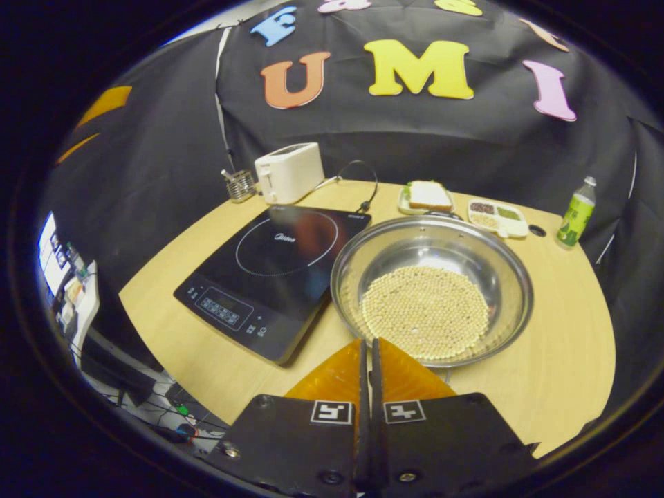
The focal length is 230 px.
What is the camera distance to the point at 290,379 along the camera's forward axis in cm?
23.2

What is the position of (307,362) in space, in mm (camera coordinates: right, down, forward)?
(-37, 165, 251)

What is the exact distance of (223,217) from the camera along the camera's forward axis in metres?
0.605

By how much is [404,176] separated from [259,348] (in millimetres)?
754

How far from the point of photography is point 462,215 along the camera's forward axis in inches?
19.11

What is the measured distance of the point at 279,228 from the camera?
0.426 metres

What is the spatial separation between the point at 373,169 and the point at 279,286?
0.651 m

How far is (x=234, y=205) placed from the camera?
2.172 feet

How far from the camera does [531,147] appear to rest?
0.428 metres

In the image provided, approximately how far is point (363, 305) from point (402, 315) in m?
0.057

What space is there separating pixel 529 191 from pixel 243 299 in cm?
90.5

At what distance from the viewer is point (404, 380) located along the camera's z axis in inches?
3.40

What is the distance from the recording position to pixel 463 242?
1.052 feet

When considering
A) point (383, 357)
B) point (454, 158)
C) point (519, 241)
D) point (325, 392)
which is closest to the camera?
point (325, 392)

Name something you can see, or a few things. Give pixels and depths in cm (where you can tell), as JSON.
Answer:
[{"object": "wooden table", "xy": [565, 346]}, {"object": "wire holder", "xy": [240, 186]}, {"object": "white toaster", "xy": [288, 172], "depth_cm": 55.5}, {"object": "divided dish", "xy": [497, 216], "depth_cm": 44.0}, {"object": "green bottle", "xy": [575, 203]}, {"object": "wide steel pot", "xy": [432, 298], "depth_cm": 28.5}]

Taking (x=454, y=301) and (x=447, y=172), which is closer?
(x=454, y=301)

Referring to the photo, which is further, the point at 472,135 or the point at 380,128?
the point at 380,128

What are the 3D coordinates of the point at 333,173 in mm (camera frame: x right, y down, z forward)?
(-1, -330, 809)
